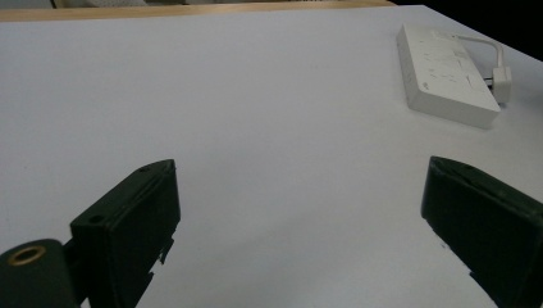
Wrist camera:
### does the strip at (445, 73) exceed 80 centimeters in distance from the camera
No.

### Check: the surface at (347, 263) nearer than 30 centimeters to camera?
Yes.

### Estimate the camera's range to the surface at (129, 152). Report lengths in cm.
20.8 centimeters.

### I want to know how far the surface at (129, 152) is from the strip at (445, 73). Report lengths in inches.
13.6 inches.

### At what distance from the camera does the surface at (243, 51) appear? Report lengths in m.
0.341 meters.

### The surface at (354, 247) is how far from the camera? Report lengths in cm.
17.8 centimeters.

